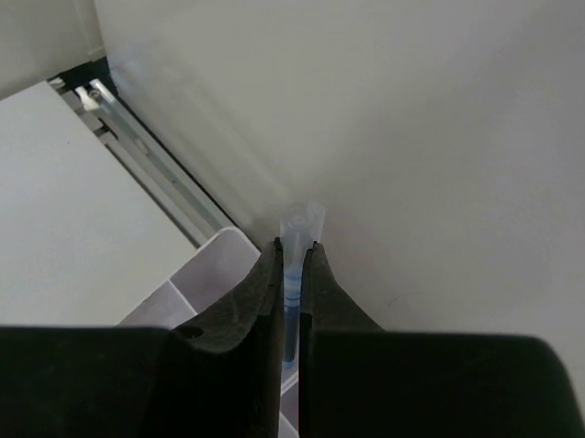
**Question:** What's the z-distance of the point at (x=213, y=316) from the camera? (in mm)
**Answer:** Depth: 87 millimetres.

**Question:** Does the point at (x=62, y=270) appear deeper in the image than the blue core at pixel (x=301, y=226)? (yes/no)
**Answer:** yes

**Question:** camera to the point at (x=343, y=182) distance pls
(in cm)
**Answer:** Somewhere near 26.9 centimetres.

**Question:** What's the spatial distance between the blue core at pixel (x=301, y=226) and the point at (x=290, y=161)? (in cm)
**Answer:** ~17.7 centimetres

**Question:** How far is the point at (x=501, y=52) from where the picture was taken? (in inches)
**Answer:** Estimated at 5.7 inches.

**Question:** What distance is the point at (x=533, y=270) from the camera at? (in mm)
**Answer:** About 198 millimetres from the camera.

